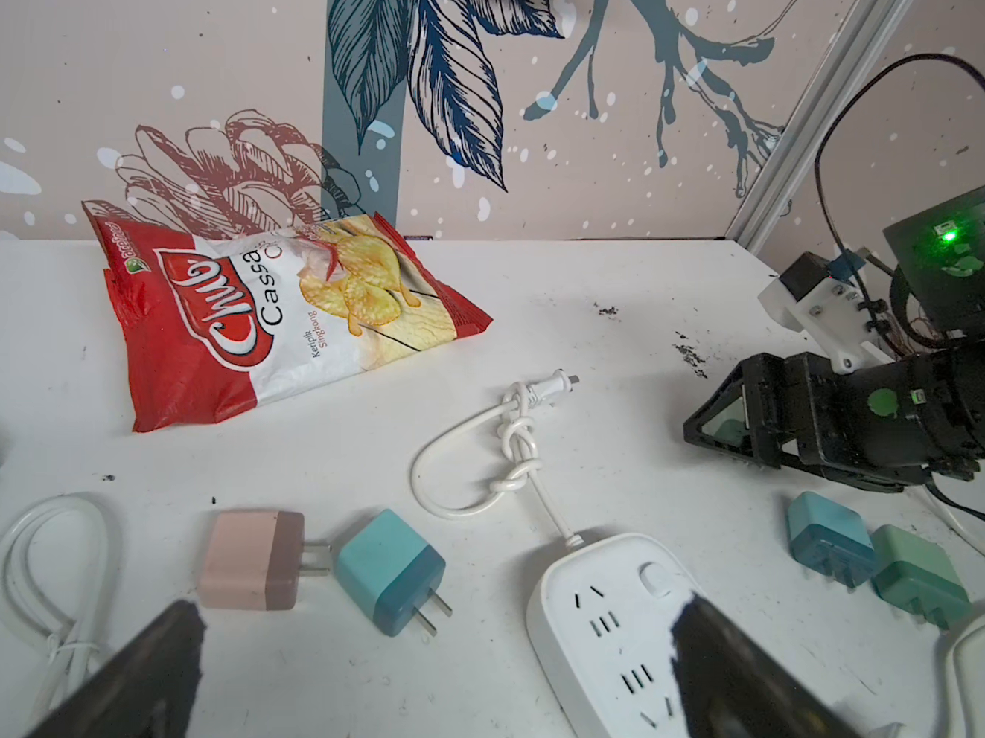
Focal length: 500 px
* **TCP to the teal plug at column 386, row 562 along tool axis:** 12.4 centimetres
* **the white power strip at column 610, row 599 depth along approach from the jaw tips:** 11.7 centimetres
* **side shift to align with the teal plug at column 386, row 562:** 2.3 centimetres left
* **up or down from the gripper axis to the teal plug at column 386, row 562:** down
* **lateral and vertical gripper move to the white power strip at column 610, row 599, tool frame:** 9.5 centimetres right / 14.9 centimetres down
